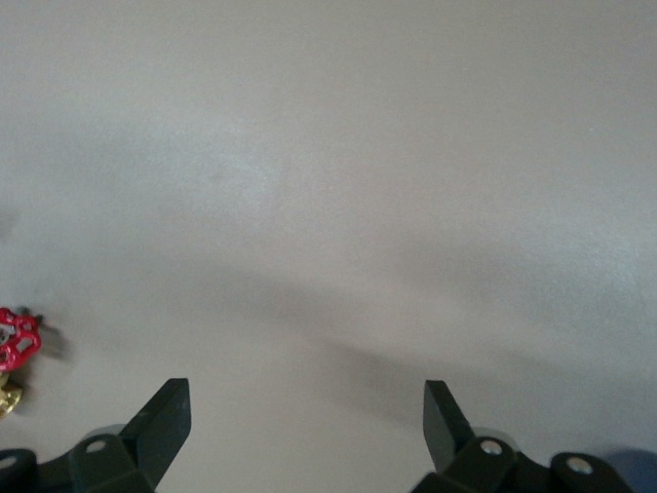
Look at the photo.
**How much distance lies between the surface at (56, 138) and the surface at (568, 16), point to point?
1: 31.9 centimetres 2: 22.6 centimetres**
1

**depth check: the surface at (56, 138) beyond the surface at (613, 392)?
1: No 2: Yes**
2

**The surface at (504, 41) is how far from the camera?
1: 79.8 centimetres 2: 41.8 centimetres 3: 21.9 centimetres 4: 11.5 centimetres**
3

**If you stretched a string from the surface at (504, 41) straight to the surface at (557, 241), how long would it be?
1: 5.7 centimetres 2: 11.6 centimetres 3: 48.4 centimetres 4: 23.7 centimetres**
2

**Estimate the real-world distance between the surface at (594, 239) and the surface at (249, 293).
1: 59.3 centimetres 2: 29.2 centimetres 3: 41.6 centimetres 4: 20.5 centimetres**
4

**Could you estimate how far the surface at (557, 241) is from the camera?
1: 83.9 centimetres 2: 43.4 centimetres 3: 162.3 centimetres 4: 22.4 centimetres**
4

